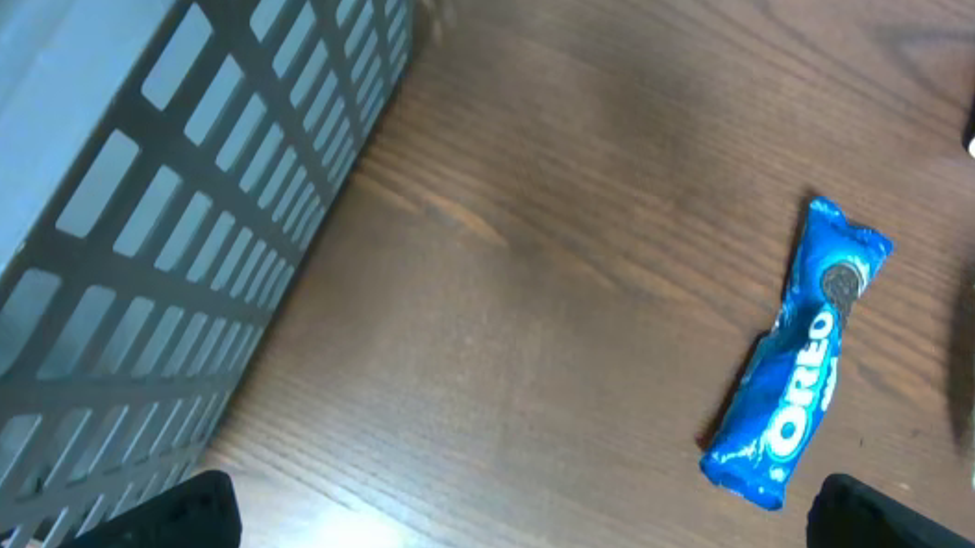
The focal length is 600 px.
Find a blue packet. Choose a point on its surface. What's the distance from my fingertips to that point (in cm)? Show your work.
Where the fingertips would meet: at (514, 506), depth: about 9.5 cm
Blue packet: at (789, 378), depth: about 34.4 cm
Forward = object depth - fingertip depth = 34.4 - 9.5 = 24.9 cm
Right of the fingertips: about 15.6 cm
Down from the fingertips: about 1.5 cm
Total distance = sqrt(forward^2 + right^2 + down^2) = sqrt(24.9^2 + 15.6^2 + 1.5^2) = 29.4 cm
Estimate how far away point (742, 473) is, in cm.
35.1
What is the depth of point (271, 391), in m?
0.35
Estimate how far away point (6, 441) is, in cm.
16.6
